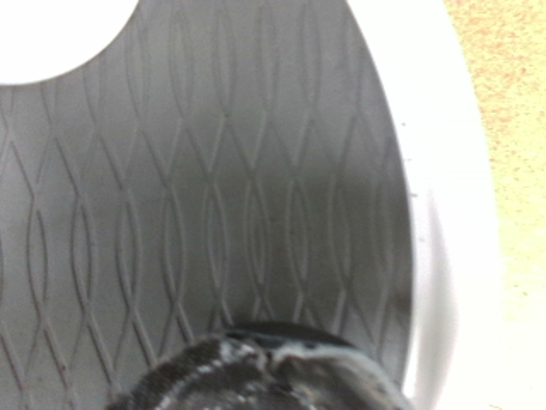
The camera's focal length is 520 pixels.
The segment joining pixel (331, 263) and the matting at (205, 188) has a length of 3.4 centimeters.
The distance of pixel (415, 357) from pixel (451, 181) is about 4.1 centimeters.
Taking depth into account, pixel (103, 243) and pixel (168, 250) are 1.5 centimeters apart.
